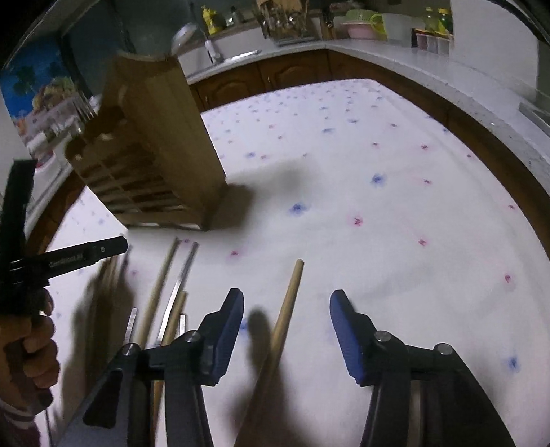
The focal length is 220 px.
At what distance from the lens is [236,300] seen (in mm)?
109

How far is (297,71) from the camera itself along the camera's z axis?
94.9 centimetres

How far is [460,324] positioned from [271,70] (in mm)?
1213

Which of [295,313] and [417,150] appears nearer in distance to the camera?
[295,313]

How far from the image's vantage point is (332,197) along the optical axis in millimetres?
173

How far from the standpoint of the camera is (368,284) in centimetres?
12.0

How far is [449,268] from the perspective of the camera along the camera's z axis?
10.6 centimetres

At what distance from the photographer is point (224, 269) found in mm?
156

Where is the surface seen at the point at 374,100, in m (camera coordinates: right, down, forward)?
(0.154, -0.198, 0.286)

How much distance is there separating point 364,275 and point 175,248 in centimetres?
15.7

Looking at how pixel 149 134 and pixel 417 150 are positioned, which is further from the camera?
pixel 417 150

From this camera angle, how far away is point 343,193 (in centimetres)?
17.2

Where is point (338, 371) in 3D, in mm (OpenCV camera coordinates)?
(33, 76, 93)

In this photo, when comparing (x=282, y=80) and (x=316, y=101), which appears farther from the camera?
(x=282, y=80)

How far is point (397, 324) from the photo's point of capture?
99mm

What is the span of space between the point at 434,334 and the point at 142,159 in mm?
219

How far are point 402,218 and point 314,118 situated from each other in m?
0.202

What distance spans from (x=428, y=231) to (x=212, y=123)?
393 millimetres

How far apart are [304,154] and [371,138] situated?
7.8 centimetres

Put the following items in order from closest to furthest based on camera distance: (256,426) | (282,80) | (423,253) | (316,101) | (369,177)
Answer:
(256,426)
(423,253)
(369,177)
(316,101)
(282,80)

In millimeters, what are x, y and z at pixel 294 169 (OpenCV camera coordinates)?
(18, -52, 211)

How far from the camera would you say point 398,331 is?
96 millimetres

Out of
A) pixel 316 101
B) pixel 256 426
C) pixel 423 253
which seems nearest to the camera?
pixel 256 426
